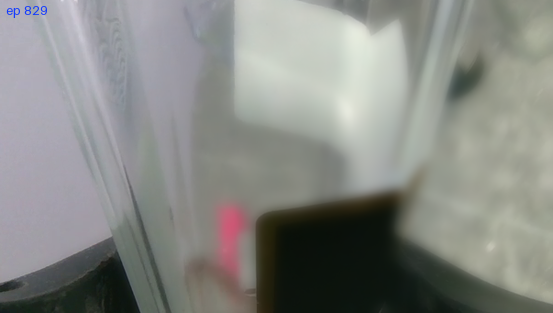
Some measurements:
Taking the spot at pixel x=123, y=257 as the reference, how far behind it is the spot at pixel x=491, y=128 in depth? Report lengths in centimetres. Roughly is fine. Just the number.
30
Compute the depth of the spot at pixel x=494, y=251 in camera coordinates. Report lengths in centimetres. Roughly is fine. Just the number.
35
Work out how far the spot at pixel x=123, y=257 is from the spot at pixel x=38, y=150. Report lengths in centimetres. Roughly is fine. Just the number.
50
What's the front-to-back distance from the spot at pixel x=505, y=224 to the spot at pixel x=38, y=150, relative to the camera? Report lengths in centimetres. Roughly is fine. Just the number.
16
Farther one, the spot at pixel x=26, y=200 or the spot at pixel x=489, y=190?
spot at pixel x=26, y=200
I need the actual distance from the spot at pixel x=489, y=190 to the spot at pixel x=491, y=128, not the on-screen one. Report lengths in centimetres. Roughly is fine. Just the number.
7
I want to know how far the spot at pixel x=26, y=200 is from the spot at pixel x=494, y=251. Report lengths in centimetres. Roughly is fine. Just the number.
55
